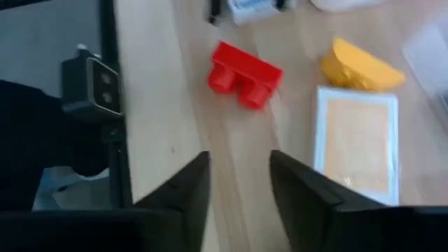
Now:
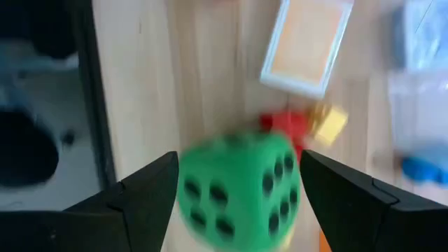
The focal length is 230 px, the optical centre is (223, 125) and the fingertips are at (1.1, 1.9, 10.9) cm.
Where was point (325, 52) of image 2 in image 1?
[384, 158]
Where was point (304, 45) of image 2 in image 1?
[357, 152]
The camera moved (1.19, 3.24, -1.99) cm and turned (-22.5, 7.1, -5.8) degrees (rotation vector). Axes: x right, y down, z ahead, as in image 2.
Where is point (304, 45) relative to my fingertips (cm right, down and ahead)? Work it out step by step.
In image 1: (357, 152)
Lens distortion: small, but the shift is too small to rely on once the turn is undone
Estimated depth: about 21.2 cm
Right of the camera: about 7.6 cm
Down from the camera: about -7.5 cm
From the fingertips = (right, down, depth) - fingertips = (7.6, -7.5, 21.2) - (1.1, 1.9, 10.9) = (6.5, -9.4, 10.3) cm
Between the fingers? no
